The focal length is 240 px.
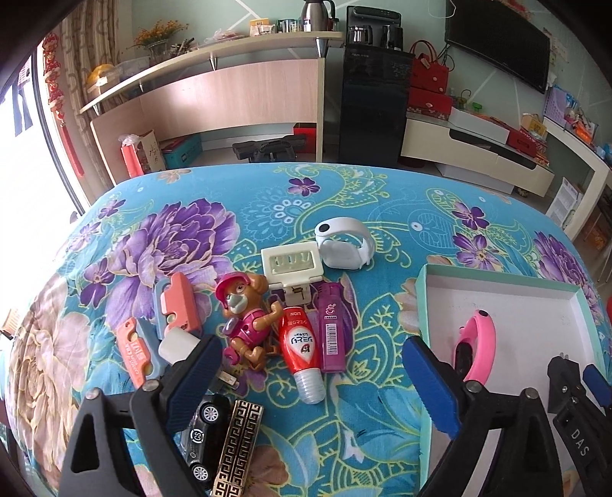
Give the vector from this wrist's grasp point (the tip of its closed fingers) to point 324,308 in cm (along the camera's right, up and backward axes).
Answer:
(1.2, 0.2, -6.3)

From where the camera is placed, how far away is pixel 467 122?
912mm

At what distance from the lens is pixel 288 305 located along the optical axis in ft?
0.674

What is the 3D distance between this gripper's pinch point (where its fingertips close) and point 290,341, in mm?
41

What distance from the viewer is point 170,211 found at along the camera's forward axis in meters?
0.292

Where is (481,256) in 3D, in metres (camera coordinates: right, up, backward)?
(0.213, 0.017, -0.236)

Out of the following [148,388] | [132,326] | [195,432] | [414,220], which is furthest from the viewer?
[414,220]

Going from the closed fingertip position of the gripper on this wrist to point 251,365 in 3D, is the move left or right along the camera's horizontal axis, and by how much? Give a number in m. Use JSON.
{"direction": "left", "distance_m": 0.044}

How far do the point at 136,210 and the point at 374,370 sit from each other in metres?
0.406

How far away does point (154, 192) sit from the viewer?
13.00 inches

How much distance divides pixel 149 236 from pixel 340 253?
25.0 centimetres

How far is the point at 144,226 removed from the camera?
0.275m

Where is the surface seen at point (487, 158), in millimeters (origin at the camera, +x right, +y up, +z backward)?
(1058, 665, -994)

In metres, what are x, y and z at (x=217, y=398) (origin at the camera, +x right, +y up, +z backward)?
(-0.059, -0.083, -0.126)

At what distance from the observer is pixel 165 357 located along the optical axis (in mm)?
132

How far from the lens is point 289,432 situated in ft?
0.447

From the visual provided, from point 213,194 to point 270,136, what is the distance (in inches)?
52.08

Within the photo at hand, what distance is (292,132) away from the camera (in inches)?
52.10

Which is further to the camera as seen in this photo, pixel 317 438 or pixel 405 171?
pixel 405 171

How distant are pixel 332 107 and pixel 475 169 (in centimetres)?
94.8

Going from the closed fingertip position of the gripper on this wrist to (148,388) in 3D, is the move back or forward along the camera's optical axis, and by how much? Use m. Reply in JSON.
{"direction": "back", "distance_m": 0.069}

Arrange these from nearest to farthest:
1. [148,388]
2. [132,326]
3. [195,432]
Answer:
[148,388] → [195,432] → [132,326]

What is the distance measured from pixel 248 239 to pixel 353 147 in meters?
1.081

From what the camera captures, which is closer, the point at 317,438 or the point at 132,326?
the point at 317,438

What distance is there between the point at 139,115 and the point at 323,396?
1.774 metres

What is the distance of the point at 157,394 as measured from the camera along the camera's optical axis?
0.060 metres

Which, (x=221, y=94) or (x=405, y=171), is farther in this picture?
(x=221, y=94)
